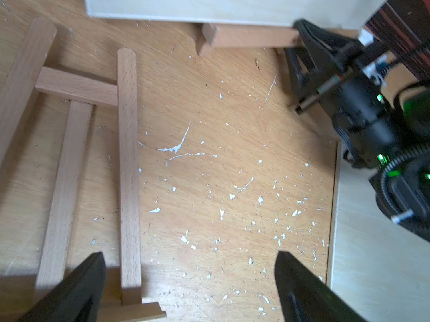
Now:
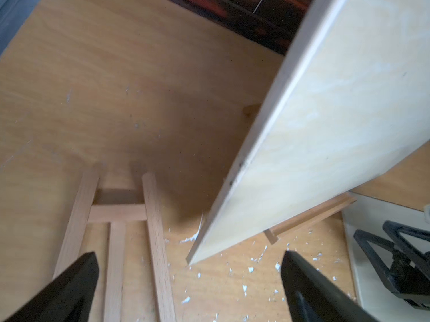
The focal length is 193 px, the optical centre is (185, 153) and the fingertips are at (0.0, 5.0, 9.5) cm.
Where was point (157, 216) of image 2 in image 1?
[131, 104]
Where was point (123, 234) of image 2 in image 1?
[87, 119]
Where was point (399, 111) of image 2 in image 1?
out of view
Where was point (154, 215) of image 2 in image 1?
[127, 103]
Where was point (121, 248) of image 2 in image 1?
[82, 136]
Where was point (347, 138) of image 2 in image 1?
out of view
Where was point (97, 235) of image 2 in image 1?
[53, 115]
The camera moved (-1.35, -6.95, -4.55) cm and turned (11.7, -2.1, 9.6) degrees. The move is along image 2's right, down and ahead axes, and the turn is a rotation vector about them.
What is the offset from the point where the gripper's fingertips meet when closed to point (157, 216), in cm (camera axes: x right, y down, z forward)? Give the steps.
In image 1: (131, 104)
Lens distortion: small, but non-square pixels can throw off triangulation
Estimated depth ≈ 23.9 cm
Right of the camera ≈ -3.6 cm
Down from the camera ≈ 7.3 cm
Offset = (right, down, depth) - fingertips = (-3.6, 7.3, 23.9) - (0.0, 5.0, 9.5) = (-3.6, 2.3, 14.4) cm
Is that point where the fingertips would close? no
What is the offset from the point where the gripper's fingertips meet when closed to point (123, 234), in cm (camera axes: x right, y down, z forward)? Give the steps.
In image 1: (87, 119)
Lens distortion: small, but non-square pixels can throw off triangulation
Estimated depth ≈ 23.4 cm
Right of the camera ≈ -7.5 cm
Down from the camera ≈ 9.2 cm
Offset = (right, down, depth) - fingertips = (-7.5, 9.2, 23.4) - (0.0, 5.0, 9.5) = (-7.5, 4.2, 13.9) cm
Is that point where the fingertips would close? no
